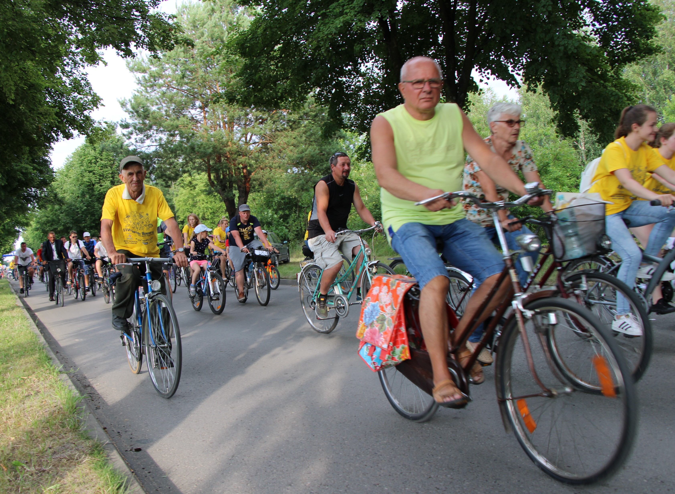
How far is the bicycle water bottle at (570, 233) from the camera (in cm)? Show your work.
Opposite edges: (560, 210), (572, 259)
Actual size ≈ 28.9 cm
Size in pixels = √((572 − 560)² + (259 − 210)²) = 50 px
Focal length ≈ 550 px
Depth = focal length × actual size ÷ size in pixels = 550 × 28.9 ÷ 50 = 317.9 cm
